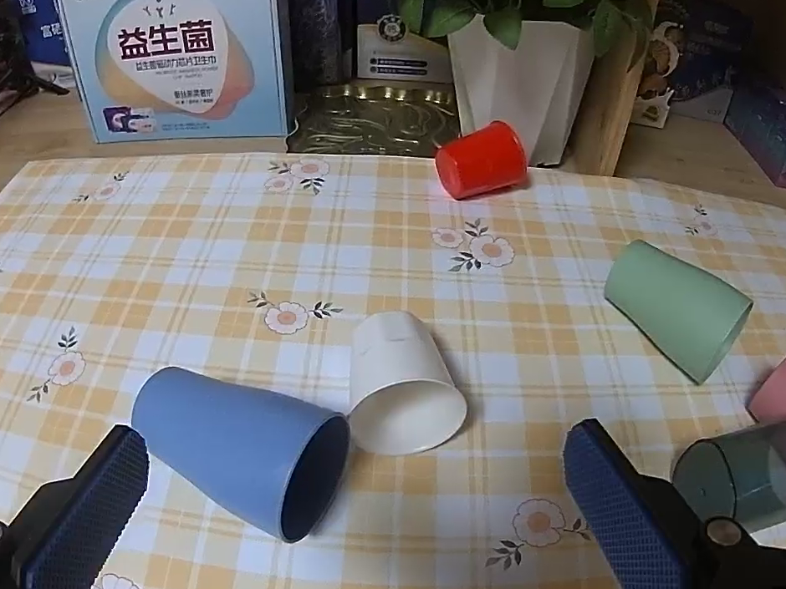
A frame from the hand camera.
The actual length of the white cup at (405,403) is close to 0.081 m.
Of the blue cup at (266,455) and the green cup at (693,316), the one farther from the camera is the green cup.
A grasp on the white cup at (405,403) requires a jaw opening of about 0.052 m.
